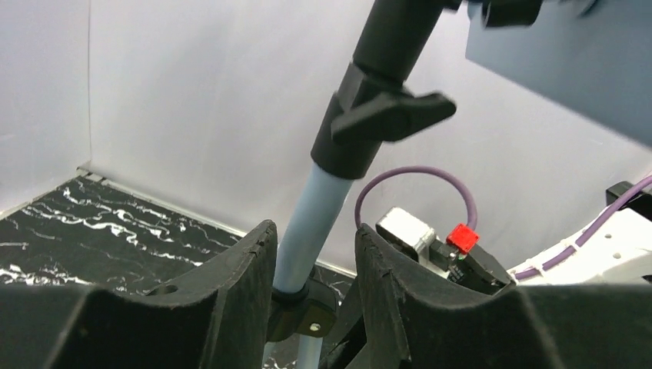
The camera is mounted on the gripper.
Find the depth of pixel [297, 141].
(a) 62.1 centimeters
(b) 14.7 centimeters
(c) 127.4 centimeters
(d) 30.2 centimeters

a

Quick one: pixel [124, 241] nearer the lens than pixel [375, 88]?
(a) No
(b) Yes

a

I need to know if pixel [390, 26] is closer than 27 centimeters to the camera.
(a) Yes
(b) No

a

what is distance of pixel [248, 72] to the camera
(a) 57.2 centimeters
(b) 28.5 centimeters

a

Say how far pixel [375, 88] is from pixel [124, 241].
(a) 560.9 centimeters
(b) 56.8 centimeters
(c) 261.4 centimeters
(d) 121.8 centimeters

b

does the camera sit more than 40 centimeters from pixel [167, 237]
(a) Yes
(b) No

a

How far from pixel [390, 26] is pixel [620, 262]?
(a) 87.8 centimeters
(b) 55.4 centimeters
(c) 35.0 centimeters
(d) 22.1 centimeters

c

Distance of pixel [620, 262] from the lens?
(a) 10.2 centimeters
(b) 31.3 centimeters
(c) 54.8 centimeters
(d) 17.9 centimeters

b

